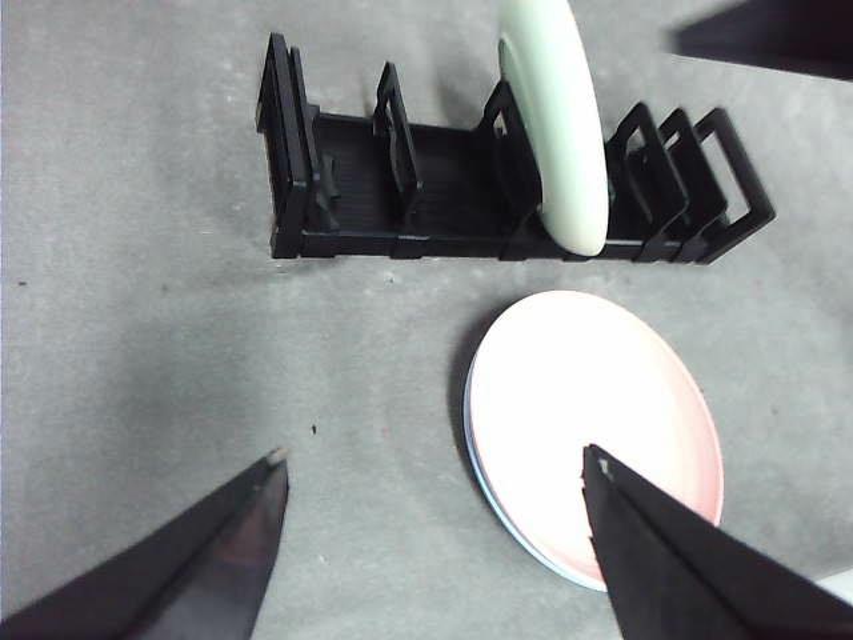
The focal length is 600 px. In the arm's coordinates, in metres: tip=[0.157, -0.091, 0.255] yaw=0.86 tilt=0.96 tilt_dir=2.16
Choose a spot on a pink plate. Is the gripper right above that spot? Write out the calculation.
Pink plate: pixel (569, 372)
Spot straight below the gripper: (276, 606)
Offset right in the image ≈ 0.192 m
Offset up in the image ≈ 0.164 m
Image right, in the arm's axes = (cos(yaw), sin(yaw)) = (cos(0.86), sin(0.86)) = (0.652, 0.758)
Image up, in the arm's axes = (-sin(yaw), cos(yaw)) = (-0.758, 0.652)
Move = offset right × image right + offset up × image up = 0.192 × (0.652, 0.758) + 0.164 × (-0.758, 0.652) = (0.001, 0.252) m
New position = tip + move = (0.157, -0.091) + (0.001, 0.252) = (0.158, 0.161) m
Distance to move = √(0.001² + 0.252²) = 0.252 m
Lined up (within 0.02 m)? 0.252 ≥ 0.02, so no
